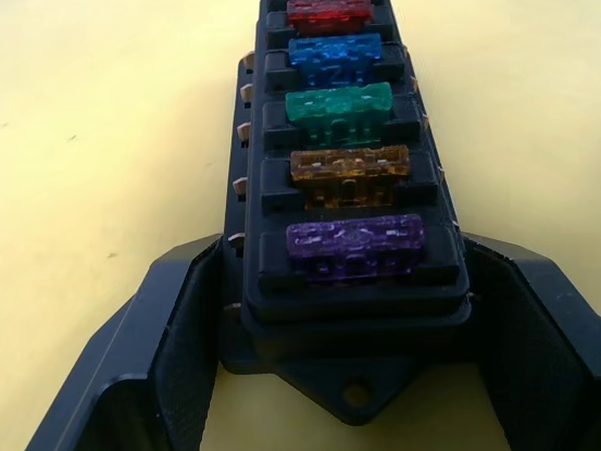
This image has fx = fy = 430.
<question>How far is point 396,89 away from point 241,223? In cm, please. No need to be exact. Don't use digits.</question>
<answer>five centimetres</answer>
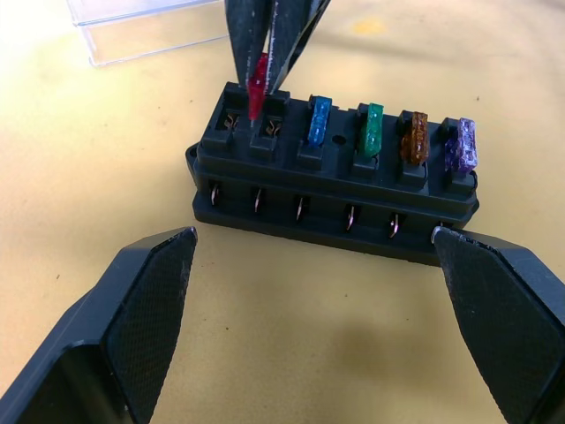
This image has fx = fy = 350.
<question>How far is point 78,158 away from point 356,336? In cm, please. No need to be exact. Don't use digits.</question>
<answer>thirteen centimetres</answer>
